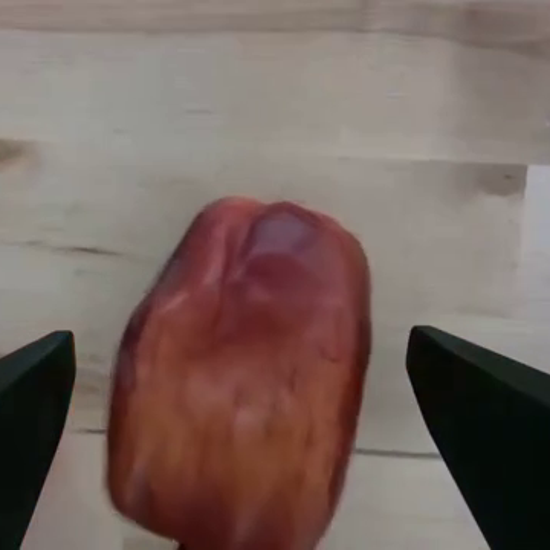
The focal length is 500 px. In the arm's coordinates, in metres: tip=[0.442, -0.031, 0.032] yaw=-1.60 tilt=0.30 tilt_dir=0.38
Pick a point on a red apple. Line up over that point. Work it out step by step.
Red apple: pixel (242, 375)
Going straight down, the gripper lands at: (254, 357)
Gap right in the picture ≈ -0.002 m
Gap up in the picture ≈ 0.001 m
Picture right, in the arm's axes = (cos(yaw), sin(yaw)) = (cos(-1.60), sin(-1.60)) = (-0.029, -1.000)
Picture up, in the arm's axes = (-sin(yaw), cos(yaw)) = (1.000, -0.029)
Move = gap right × picture right + gap up × picture up = -0.002 × (-0.029, -1.000) + 0.001 × (1.000, -0.029) = (0.001, 0.002) m
Goal = tip + move = (0.442, -0.031) + (0.001, 0.002) = (0.443, -0.029) m
Length of the move = √(0.001² + 0.002²) = 0.002 m
Lined up to begin with (within 0.02 m)? 0.002 < 0.02, so yes
